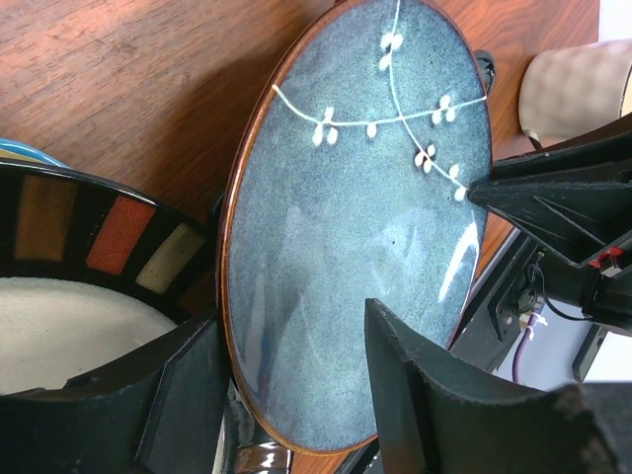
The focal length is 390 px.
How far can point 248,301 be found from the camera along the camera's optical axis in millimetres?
132

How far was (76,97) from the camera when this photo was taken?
0.142 meters

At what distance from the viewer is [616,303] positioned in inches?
14.99

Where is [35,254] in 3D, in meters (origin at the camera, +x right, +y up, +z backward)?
(-0.079, -0.004, -0.105)

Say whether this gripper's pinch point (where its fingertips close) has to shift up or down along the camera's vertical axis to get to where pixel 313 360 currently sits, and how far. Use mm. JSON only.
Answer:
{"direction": "down", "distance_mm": 29}

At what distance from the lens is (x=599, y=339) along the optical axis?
2.668 feet

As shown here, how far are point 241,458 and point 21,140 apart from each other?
153 mm

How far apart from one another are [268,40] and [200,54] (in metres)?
0.036

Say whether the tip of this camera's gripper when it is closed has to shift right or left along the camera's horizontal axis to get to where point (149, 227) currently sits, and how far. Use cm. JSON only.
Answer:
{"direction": "left", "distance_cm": 4.6}

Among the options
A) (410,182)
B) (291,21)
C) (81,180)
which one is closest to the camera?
(81,180)

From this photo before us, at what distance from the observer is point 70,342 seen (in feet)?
0.396

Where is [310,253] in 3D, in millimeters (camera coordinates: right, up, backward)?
(-5, -6, -166)

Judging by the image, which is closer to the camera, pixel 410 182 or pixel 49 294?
pixel 49 294

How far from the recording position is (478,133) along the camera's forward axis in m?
0.235

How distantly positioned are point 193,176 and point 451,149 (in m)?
0.148

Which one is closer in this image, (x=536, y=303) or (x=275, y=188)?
(x=275, y=188)

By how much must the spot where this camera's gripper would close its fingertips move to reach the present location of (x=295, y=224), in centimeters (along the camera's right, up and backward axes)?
(-0.2, 3.1, -0.6)

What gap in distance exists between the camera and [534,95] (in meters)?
0.353

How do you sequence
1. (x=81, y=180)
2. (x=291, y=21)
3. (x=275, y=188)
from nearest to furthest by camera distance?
(x=81, y=180) < (x=275, y=188) < (x=291, y=21)

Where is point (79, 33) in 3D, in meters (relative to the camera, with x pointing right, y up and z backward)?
(-0.088, 0.075, -0.138)

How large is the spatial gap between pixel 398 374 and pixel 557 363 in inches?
29.02

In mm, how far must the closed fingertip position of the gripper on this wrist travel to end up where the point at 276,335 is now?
16

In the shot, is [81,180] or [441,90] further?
[441,90]

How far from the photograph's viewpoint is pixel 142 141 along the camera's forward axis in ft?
0.525

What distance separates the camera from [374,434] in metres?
0.201

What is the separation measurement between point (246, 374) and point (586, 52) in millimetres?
382

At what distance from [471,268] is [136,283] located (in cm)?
21.1
